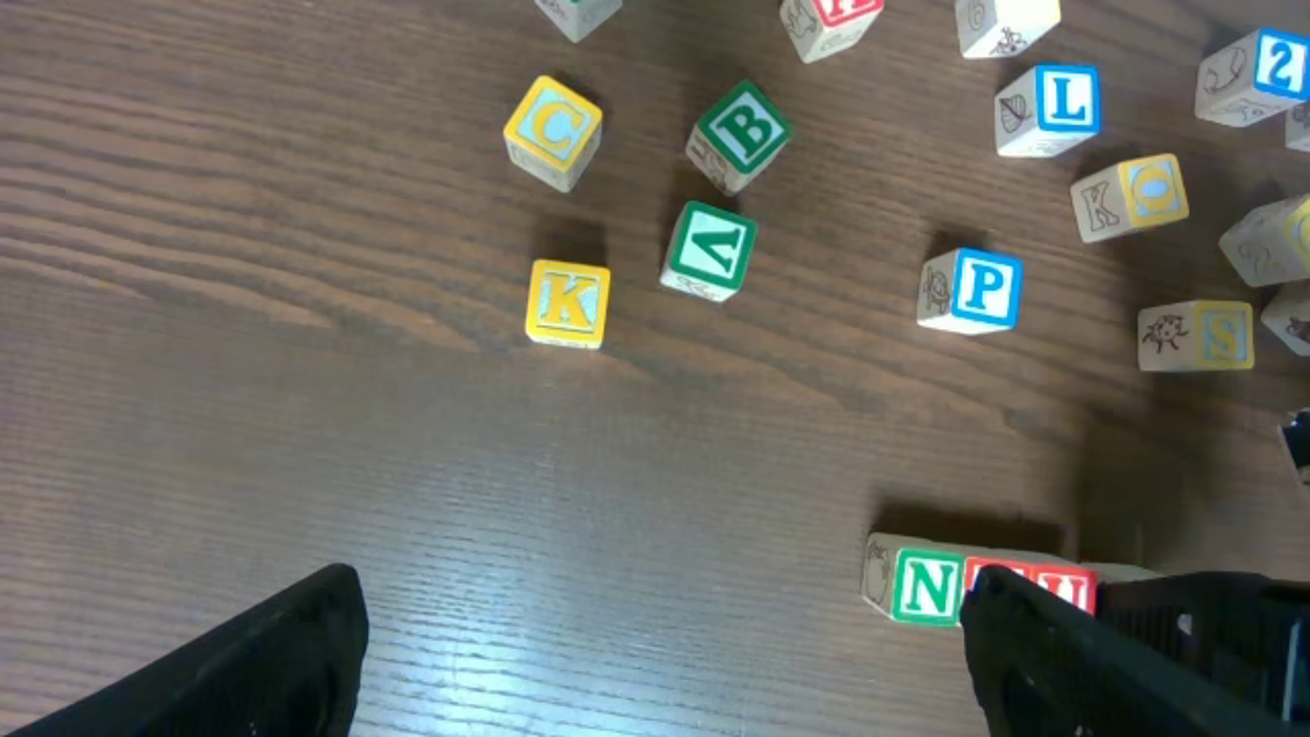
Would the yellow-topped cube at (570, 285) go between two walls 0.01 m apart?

no

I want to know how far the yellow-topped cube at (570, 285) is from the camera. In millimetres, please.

It's roughly 259 mm from the lens.

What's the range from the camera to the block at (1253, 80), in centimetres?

30 cm or so.

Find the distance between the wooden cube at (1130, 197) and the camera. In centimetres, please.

About 29 cm.

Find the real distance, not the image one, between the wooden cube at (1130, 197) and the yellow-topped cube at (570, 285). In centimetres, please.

My estimate is 25 cm.

